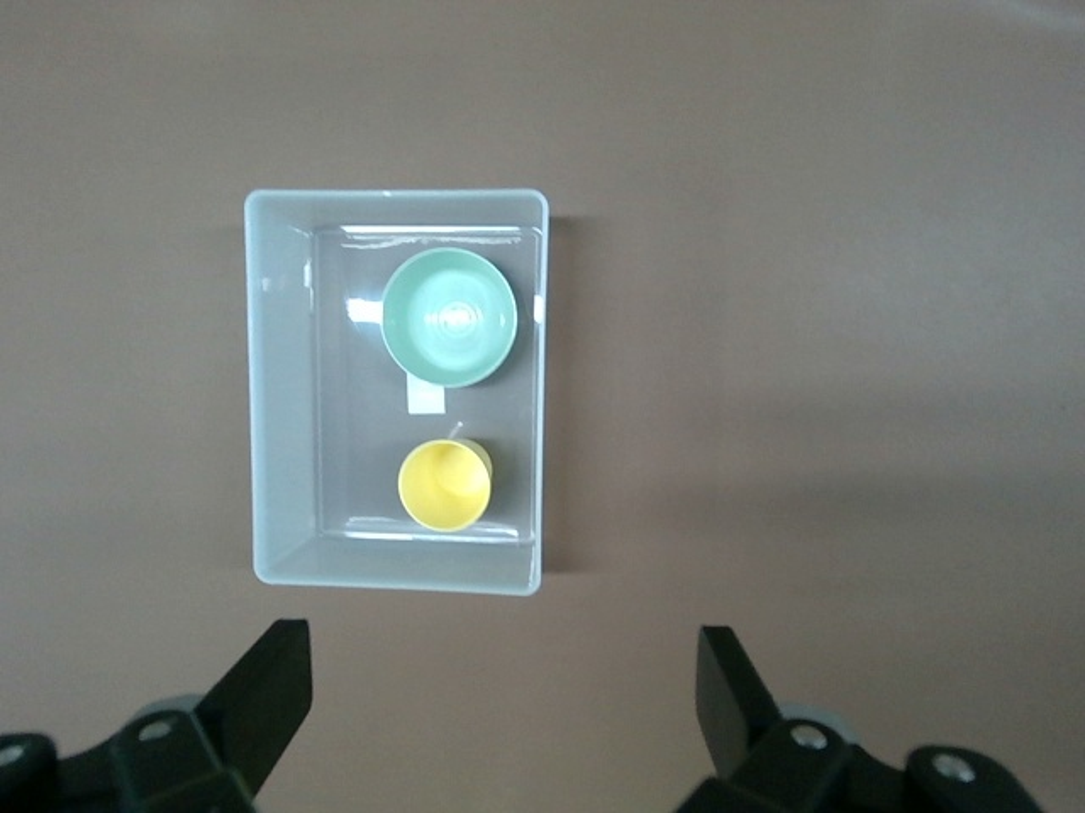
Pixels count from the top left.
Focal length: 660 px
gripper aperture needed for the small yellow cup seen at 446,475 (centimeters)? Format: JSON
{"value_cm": 8.0}
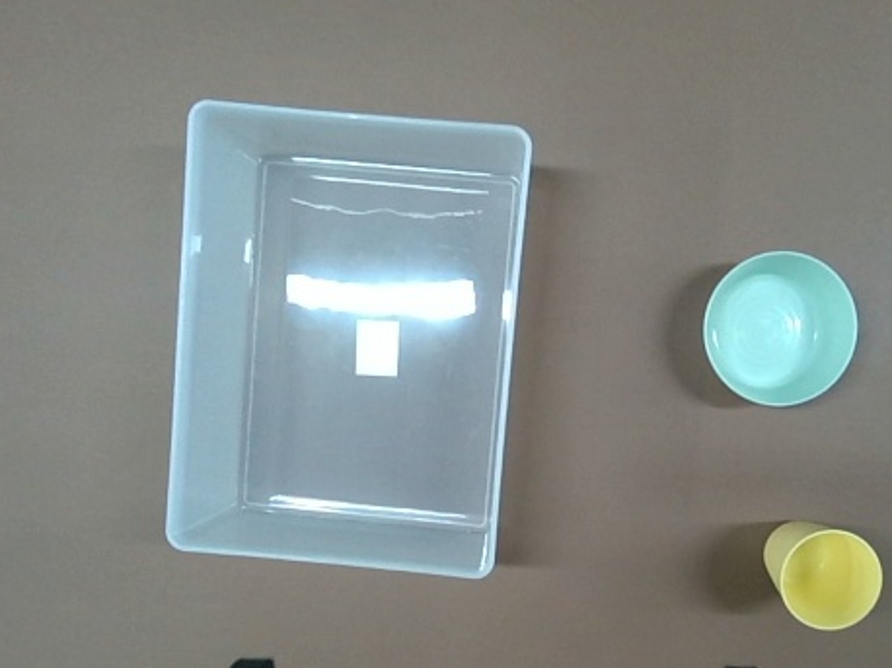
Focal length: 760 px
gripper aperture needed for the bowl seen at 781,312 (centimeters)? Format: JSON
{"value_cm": 11.9}
